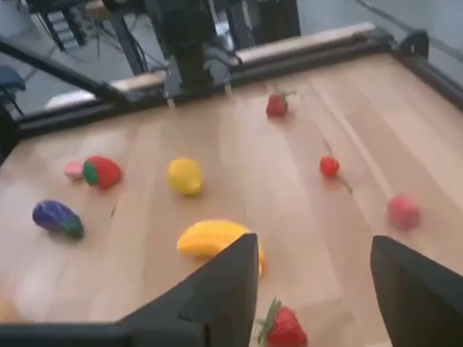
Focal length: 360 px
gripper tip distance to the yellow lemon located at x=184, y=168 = 36 centimeters
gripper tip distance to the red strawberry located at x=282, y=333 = 18 centimeters
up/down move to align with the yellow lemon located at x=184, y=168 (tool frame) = 6 centimeters down
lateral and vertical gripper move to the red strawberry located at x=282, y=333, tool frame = 1 centimeter left, then 14 centimeters down
